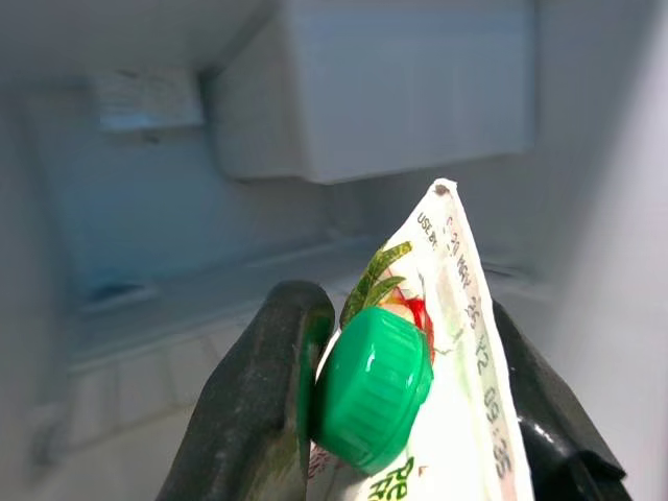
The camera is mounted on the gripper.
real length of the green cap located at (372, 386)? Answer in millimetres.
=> 26
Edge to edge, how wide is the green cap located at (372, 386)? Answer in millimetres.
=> 18
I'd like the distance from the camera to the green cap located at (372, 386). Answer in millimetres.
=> 68
